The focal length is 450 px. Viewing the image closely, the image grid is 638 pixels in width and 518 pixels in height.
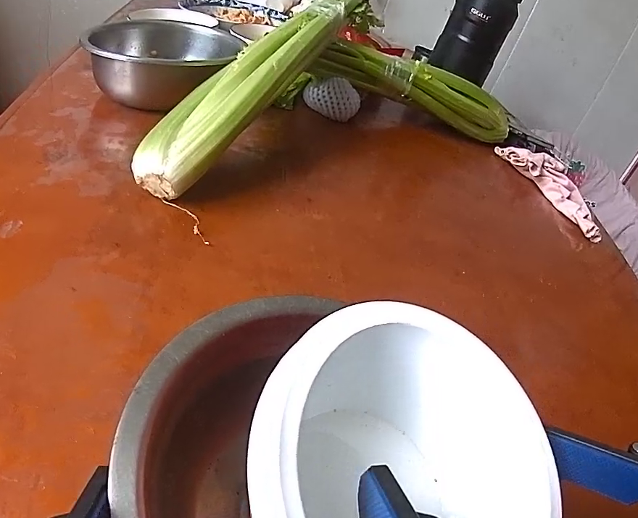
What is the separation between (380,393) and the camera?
0.149 meters

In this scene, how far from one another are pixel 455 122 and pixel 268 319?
21.48 inches

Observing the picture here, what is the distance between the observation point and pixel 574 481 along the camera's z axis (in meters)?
0.138

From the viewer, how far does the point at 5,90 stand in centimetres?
92.3

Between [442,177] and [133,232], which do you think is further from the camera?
[442,177]

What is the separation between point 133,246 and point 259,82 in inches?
6.22

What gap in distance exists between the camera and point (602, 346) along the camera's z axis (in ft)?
1.251

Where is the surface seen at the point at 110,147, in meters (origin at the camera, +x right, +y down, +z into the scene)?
(-0.166, -0.100, 0.335)

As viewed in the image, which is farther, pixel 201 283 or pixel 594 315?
pixel 594 315

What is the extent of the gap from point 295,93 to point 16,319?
39.4cm

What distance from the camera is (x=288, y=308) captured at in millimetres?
146

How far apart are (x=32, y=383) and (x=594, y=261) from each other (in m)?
0.623

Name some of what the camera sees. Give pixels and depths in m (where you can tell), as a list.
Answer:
- white bowl (404,432): 0.154 m
- steel basin (150,62): 0.339 m
- black flask (473,26): 0.626 m
- dark metal bowl (193,504)
- orange worktop (19,301): 0.204 m

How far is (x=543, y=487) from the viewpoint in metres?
0.121

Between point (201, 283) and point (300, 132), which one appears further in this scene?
point (300, 132)

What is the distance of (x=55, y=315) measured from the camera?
20.6 cm

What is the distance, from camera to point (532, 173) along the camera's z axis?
600 mm

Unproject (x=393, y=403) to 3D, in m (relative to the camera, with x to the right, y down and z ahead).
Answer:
(0.027, 0.050, 0.151)
